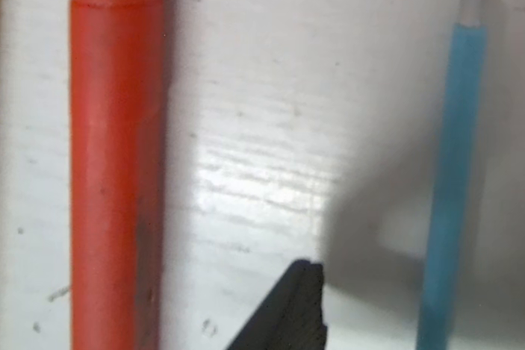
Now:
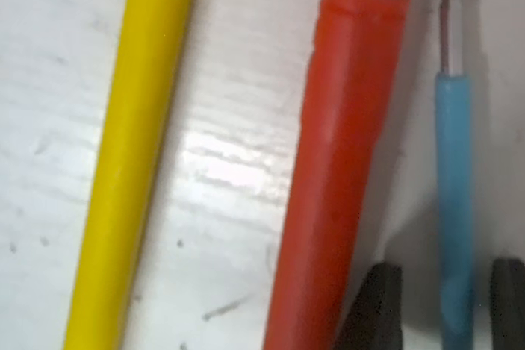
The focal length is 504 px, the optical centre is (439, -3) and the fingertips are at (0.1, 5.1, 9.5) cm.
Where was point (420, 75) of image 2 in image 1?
[197, 59]
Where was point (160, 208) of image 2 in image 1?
out of view
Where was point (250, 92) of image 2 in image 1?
[57, 87]
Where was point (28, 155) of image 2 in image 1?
out of view
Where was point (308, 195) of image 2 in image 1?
[82, 172]
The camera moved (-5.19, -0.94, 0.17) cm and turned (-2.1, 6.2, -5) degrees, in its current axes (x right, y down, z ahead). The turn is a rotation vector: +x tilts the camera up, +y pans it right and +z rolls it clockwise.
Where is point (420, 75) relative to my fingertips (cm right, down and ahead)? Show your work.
Same point in image 1: (197, 59)
Lens distortion: small
Corrected for the turn = (197, 59) rotated by (2.1, -6.2, 5) degrees = (123, 19)
Shift in x = 123 - 420 = -297 px
Pixels from centre = 123 - 439 = -316 px
Depth = (focal length * move right - pixels from centre * move ahead) / shift = (504 * (-5.19) - (-316) * 0.17) / (-297) = (-2615.76 - (-53.72)) / (-297) = -2562.04 / (-297) = 8.6 cm
Right of the camera = (x - centre x) * depth / focal length = (420 - 439) * 8.6 / 504 = -0.3 cm
Down from the camera = (y - centre y) * depth / focal length = (75 - (-3)) * 8.6 / 504 = 1.3 cm
Offset = (right, down, depth) - fingertips = (-0.3, 1.3, 8.6) - (0.1, 5.1, 9.5) = (-0.4, -3.8, -0.9) cm
If I closed now, would that point be between the fingertips? no
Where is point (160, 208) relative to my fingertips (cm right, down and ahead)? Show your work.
Same point in image 1: out of view, so can't triangulate
Estimated depth: about 9.1 cm
Right of the camera: about -5.1 cm
Down from the camera: about 3.6 cm
Offset = (right, down, depth) - fingertips = (-5.1, 3.6, 9.1) - (0.1, 5.1, 9.5) = (-5.2, -1.5, -0.4) cm
If I closed now, would that point be between the fingertips? no
